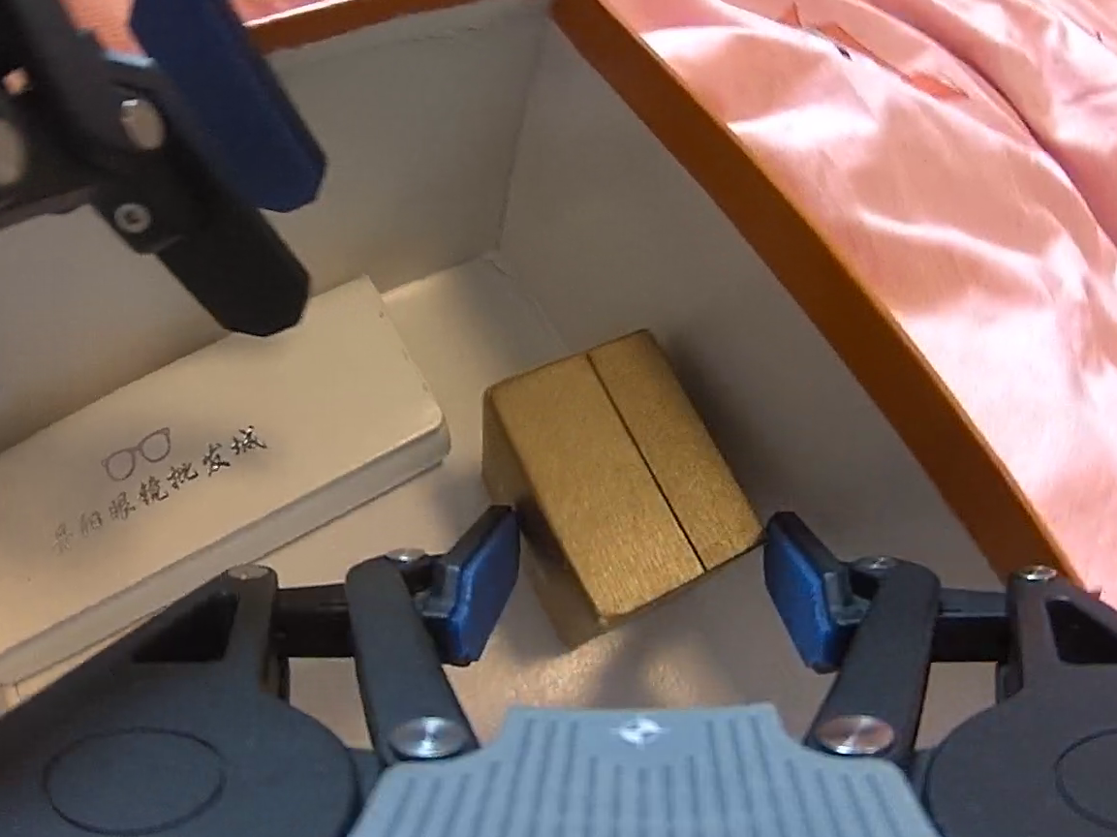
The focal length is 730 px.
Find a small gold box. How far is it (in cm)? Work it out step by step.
Pixel: (627, 499)
Opposite edges: (543, 366), (668, 594)
Span in pixels = sqrt((668 - 543)**2 + (594 - 366)**2) = 260 px
Actual span ~ 5.3 cm
Depth = focal length * actual span / span in pixels = 730 * 5.3 / 260 = 14.9 cm
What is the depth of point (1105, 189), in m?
0.384
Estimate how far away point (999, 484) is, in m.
0.117
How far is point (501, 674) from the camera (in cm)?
18.0
